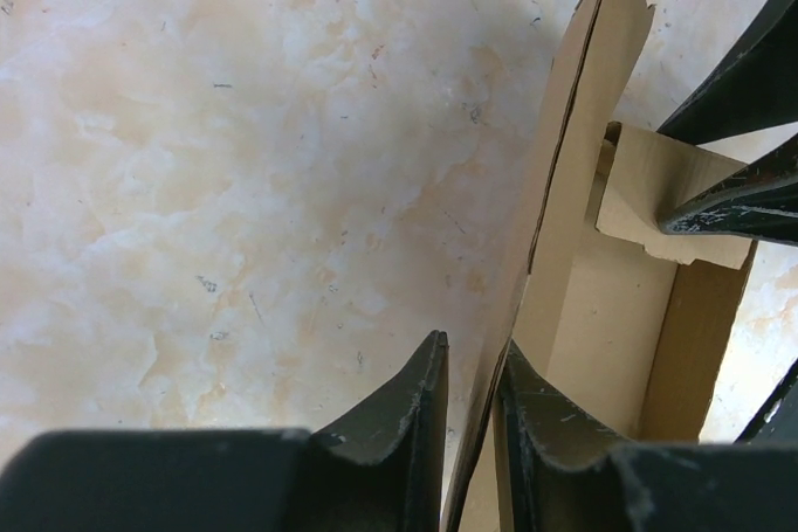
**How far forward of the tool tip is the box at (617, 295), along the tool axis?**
9.9 cm

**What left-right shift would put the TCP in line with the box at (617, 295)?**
Right 8.4 cm

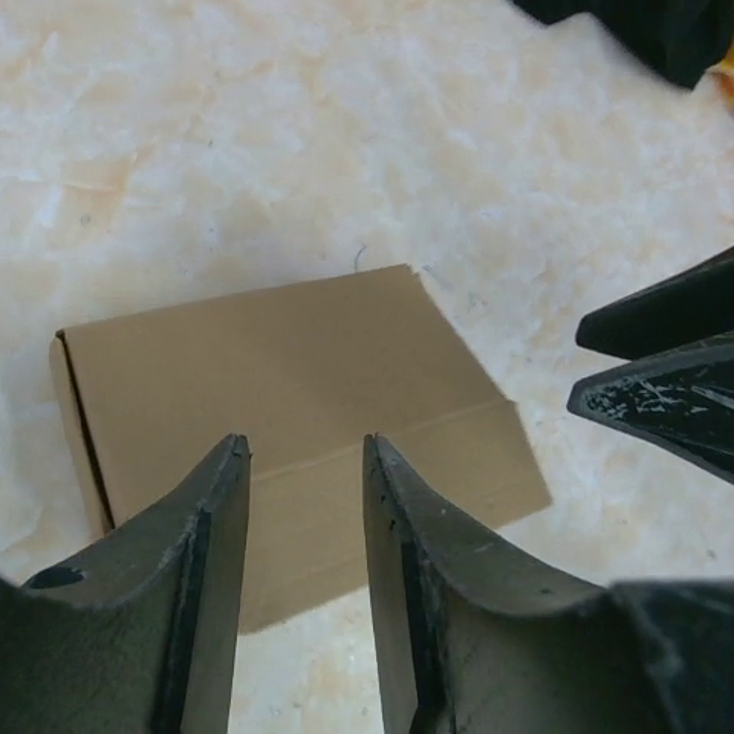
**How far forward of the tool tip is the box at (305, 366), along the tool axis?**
11.2 cm

